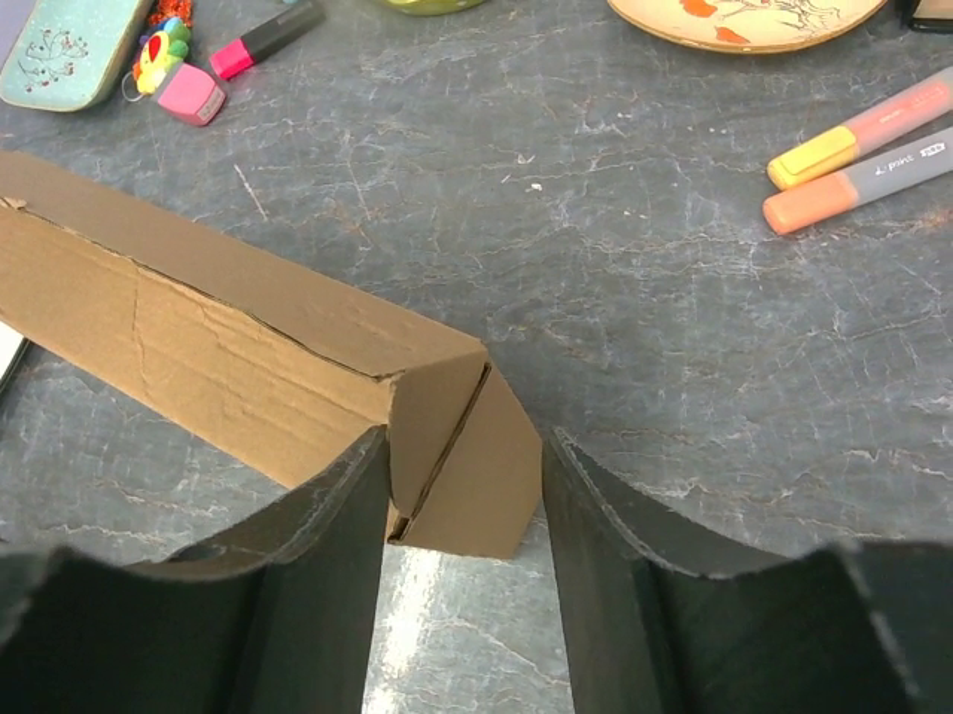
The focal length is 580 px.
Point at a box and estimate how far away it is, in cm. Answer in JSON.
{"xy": [270, 357], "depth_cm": 17.3}
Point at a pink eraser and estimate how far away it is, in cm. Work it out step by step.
Pixel: (189, 95)
Edge pixels: (165, 78), (217, 111)
Apparent size = √((217 - 165)² + (111 - 78)²) = 62 px
True size ≈ 5.4 cm
Distance = focal length · true size / apparent size = 580 · 5.4 / 62 = 50.5 cm
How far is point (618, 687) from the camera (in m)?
0.068
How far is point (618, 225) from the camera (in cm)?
37.0
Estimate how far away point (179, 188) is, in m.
0.481
